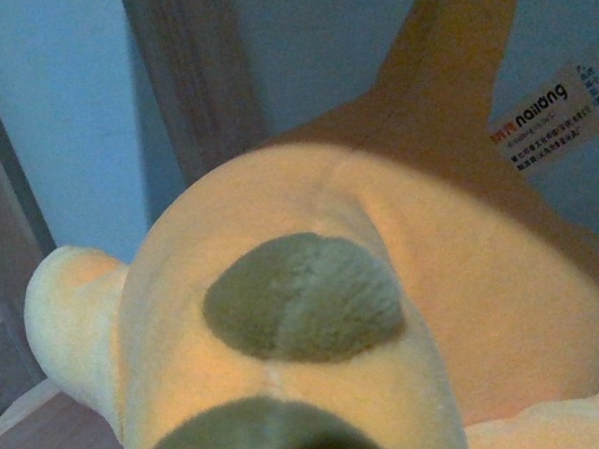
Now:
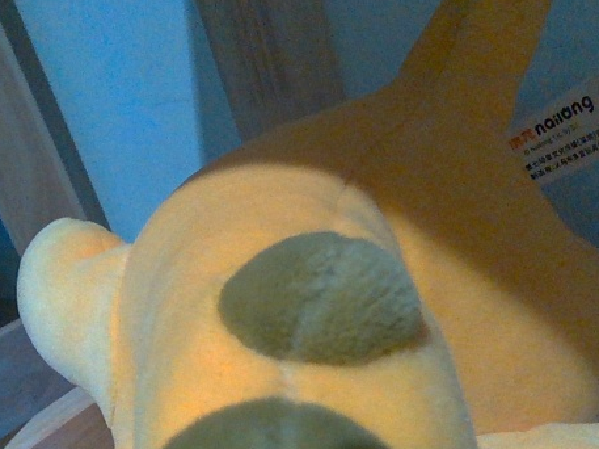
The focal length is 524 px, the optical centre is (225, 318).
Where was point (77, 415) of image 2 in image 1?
[54, 397]
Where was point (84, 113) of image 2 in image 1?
[33, 141]
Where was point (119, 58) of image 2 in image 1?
[68, 93]
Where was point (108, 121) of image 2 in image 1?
[56, 149]
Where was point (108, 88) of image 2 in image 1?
[56, 119]
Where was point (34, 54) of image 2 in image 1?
out of view
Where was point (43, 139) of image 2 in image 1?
out of view
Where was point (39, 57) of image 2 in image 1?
out of view
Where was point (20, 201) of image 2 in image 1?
out of view
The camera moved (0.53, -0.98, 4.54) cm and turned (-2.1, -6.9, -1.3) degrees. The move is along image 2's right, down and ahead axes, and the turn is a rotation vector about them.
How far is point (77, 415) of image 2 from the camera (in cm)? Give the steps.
Match in image 1: (54, 397)
Lens distortion: small
With the camera's turn undone = (54, 397) rotated by (2.1, 6.9, 1.3) degrees = (121, 372)
Disparity in x = 121 - 77 = 44 px
Pixels from centre = 121 - 225 = -104 px
Depth = (focal length * move right - pixels from centre * move ahead) / disparity = (524 * 0.53 - (-104) * 4.54) / 44 = (277.72 - (-472.16)) / 44 = 749.88 / 44 = 17.0 cm
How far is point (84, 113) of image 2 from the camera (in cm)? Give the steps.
Match in image 1: (33, 141)
Lens distortion: small
With the camera's turn undone = (33, 141) rotated by (2.1, 6.9, 1.3) degrees = (104, 122)
Disparity in x = 104 - 84 = 20 px
Pixels from centre = 104 - 225 = -121 px
Depth = (focal length * move right - pixels from centre * move ahead) / disparity = (524 * 0.53 - (-121) * 4.54) / 20 = (277.72 - (-549.34)) / 20 = 827.06 / 20 = 41.4 cm
